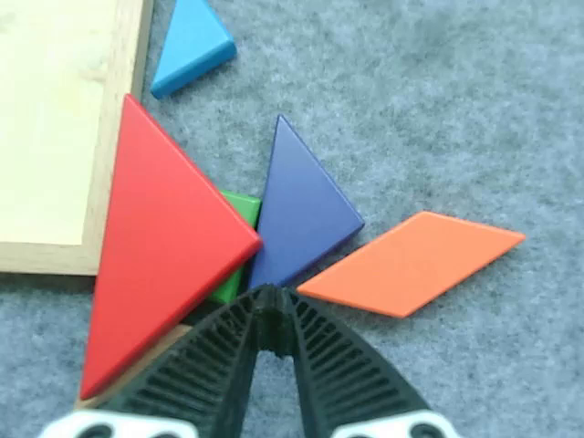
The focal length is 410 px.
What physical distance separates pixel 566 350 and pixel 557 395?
15 mm

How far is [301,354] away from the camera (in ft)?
0.32

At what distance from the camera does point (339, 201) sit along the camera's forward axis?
138 mm

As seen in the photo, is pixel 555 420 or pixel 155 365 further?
pixel 555 420

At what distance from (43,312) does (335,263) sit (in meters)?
0.10

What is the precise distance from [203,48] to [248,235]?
0.07 metres

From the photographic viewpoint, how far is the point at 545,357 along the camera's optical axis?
0.456 feet

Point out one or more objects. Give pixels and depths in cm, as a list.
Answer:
- orange parallelogram (411,264): 13.5 cm

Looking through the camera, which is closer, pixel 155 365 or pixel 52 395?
pixel 155 365

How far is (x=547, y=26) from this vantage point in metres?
0.16

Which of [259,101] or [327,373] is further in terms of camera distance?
[259,101]

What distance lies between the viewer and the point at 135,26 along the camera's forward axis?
150 millimetres

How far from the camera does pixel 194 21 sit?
0.15 metres

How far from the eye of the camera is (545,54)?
0.16 metres

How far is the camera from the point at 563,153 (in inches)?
5.92

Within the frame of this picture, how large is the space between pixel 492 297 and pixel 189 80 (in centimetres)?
13.2

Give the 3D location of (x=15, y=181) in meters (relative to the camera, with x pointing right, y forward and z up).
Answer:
(-0.100, 0.143, 0.013)

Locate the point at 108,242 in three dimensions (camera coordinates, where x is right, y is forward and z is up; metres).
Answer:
(-0.061, 0.128, -0.007)
